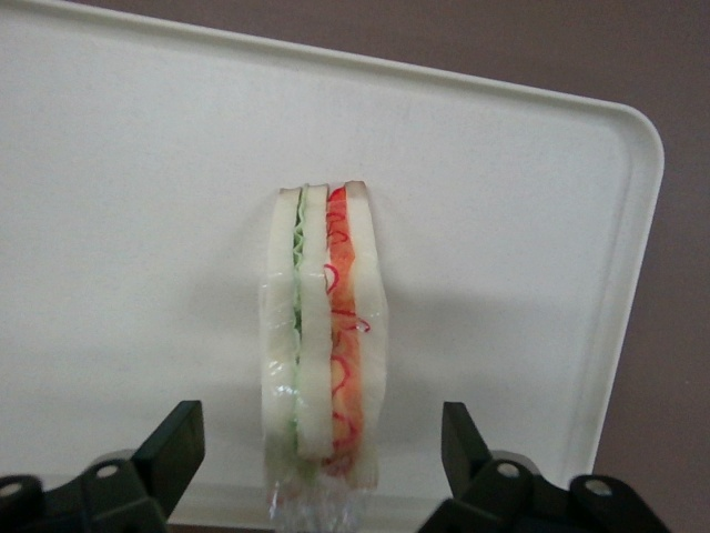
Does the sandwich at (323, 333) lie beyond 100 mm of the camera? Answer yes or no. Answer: yes
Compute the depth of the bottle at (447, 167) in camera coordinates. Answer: can't see any bottle
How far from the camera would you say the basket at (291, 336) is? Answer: no basket visible
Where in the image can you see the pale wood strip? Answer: no pale wood strip in view
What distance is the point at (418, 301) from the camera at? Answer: 246 mm
